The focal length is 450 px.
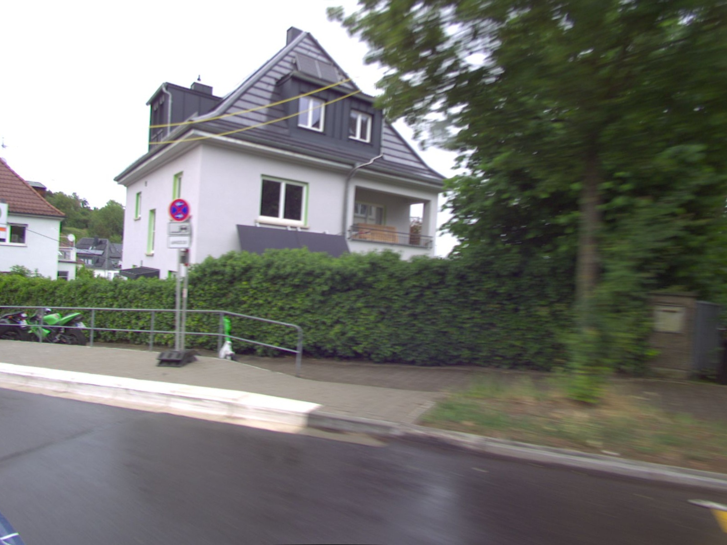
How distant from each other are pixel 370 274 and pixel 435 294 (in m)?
1.45

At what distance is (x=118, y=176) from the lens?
1916 cm

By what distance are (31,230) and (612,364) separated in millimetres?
32660

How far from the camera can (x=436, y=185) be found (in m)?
17.1

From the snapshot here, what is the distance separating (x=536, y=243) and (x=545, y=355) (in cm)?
220

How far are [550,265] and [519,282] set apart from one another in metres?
0.66

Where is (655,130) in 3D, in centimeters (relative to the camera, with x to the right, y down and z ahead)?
(279, -132, 455)

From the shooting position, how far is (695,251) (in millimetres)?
8565

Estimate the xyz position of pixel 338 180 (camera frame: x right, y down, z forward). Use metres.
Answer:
(-0.82, -2.92, 14.79)

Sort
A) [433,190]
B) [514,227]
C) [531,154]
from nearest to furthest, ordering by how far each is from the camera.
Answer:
[531,154]
[514,227]
[433,190]

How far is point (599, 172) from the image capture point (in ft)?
16.9

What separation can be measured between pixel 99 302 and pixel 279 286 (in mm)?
6258

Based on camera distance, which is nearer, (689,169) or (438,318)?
(689,169)

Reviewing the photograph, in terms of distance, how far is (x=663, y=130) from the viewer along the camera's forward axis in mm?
4475

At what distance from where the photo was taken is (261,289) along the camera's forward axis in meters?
10.6

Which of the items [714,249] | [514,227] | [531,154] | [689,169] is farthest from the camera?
[514,227]

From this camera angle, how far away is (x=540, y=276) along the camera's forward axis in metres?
8.89

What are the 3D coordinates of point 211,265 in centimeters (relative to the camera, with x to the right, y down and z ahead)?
(-379, -16, 1102)

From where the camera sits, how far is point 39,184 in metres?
31.0

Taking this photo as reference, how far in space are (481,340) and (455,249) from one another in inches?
135

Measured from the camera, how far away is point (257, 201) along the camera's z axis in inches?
512

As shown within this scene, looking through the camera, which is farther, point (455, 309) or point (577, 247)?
point (455, 309)

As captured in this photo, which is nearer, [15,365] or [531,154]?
[531,154]
